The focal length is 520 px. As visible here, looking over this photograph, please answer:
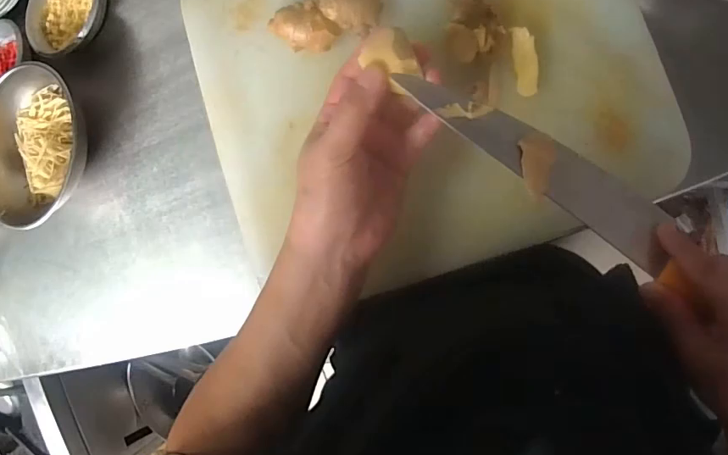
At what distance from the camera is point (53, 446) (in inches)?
27.88

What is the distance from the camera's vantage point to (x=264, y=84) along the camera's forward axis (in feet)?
1.436

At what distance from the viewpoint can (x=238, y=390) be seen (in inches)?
13.98

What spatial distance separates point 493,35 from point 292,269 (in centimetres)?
24.4

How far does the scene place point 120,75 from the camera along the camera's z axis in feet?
1.646

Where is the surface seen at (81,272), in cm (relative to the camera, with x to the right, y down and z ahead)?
(-31.6, 5.6, 52.4)

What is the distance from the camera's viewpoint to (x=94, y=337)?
1.735 feet

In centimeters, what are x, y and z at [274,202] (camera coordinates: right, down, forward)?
(-7.8, -2.1, 44.9)

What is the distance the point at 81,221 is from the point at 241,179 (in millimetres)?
222

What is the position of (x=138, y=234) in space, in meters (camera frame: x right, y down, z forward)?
(-0.234, 0.011, 0.506)

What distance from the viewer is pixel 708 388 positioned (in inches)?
10.75

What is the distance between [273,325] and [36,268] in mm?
380

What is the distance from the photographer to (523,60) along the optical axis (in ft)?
1.262

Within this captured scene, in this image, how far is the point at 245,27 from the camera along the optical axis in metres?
0.439

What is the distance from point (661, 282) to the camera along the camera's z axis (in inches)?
12.18
